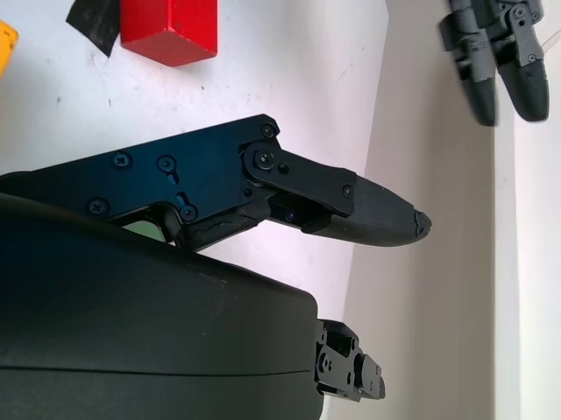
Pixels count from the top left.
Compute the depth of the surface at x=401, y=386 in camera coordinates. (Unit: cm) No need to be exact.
Estimated at 77cm.
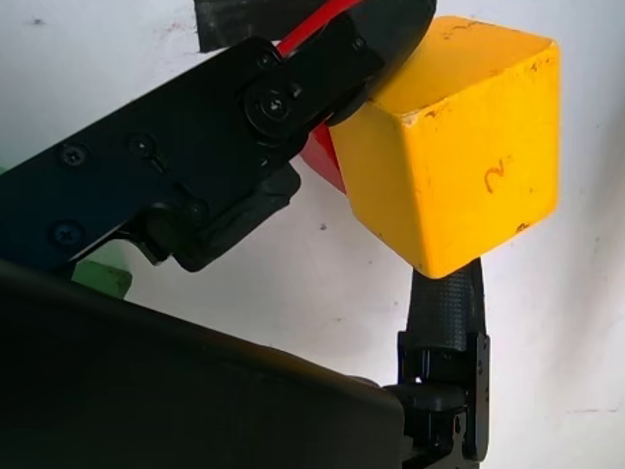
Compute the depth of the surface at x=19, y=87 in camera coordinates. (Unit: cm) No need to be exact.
Estimated at 16cm.
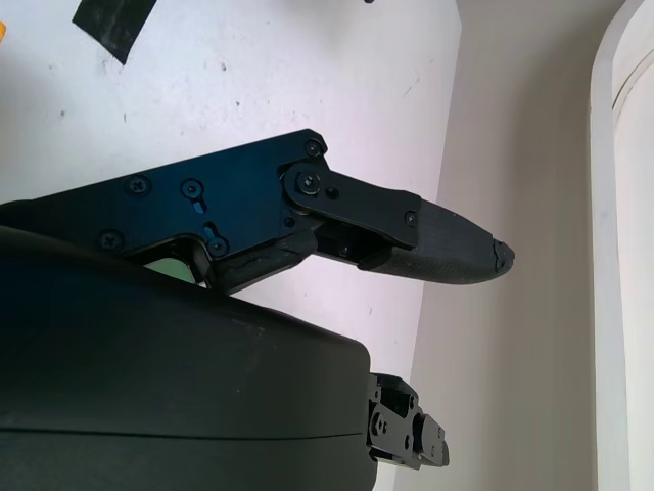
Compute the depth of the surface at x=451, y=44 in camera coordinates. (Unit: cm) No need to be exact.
Estimated at 86cm.
